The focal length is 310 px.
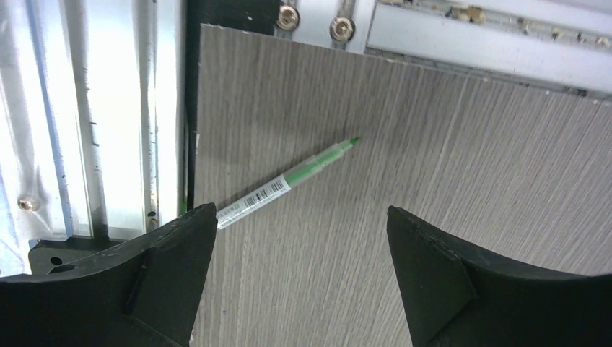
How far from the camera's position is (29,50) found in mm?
140

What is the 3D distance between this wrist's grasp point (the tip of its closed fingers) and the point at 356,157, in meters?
0.051

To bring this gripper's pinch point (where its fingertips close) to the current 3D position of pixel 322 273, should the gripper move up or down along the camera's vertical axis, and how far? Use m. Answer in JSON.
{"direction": "down", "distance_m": 0.049}

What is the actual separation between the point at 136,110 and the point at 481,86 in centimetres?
18.1

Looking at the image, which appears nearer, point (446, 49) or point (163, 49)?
point (163, 49)

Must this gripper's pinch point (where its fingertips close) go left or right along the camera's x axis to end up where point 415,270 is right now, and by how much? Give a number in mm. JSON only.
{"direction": "right", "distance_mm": 42}

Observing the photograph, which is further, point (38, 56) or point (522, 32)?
point (522, 32)

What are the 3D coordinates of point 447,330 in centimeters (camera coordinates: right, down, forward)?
(4.0, 4.3, 8.7)

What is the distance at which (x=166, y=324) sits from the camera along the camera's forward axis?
0.096 meters

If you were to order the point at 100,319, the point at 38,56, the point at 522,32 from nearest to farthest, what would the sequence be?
the point at 100,319 → the point at 38,56 → the point at 522,32

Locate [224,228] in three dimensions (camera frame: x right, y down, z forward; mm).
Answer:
(-49, 31, 187)

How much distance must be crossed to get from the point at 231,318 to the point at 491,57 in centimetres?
23.6

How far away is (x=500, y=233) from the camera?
0.209 metres

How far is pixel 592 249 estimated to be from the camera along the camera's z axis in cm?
22.1

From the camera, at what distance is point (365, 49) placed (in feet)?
0.547

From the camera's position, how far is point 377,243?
0.670ft

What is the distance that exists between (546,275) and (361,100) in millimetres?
119

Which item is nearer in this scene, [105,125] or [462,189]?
[105,125]

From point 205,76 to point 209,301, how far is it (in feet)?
0.490

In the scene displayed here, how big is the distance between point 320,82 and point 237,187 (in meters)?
0.075

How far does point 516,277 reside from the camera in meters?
0.061

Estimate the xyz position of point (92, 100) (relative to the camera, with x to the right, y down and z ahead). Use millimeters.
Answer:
(-105, -37, 152)

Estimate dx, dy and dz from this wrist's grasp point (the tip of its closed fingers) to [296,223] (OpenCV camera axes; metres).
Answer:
(-0.004, 0.011, 0.044)

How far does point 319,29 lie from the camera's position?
0.525ft

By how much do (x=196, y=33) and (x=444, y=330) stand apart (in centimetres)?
16.2

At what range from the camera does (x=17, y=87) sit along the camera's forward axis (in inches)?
5.80

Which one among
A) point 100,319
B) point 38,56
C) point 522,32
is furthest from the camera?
point 522,32
